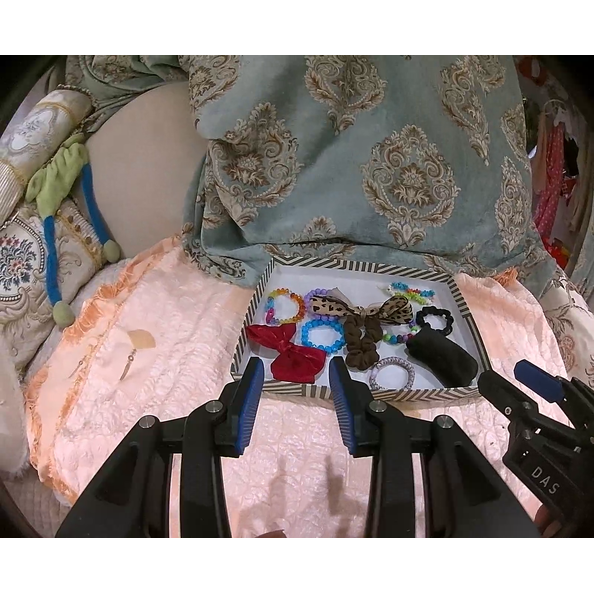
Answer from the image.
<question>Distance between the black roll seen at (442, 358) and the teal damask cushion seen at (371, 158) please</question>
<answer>356 mm</answer>
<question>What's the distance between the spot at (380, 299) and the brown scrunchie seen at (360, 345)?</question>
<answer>113 mm</answer>
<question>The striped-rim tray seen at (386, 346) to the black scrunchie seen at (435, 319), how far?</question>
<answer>110 mm</answer>
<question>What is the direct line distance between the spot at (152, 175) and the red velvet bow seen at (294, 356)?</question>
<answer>565 mm</answer>
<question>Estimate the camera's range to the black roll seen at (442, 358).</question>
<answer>239 mm</answer>
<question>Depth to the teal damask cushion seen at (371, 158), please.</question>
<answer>346 mm</answer>
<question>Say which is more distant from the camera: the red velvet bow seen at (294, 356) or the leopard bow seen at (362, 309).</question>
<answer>the leopard bow</answer>
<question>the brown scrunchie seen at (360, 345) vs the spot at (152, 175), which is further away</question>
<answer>the spot at (152, 175)</answer>
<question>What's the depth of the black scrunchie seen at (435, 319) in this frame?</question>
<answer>320 mm</answer>
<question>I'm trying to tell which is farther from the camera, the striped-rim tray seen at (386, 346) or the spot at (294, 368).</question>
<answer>the striped-rim tray seen at (386, 346)</answer>
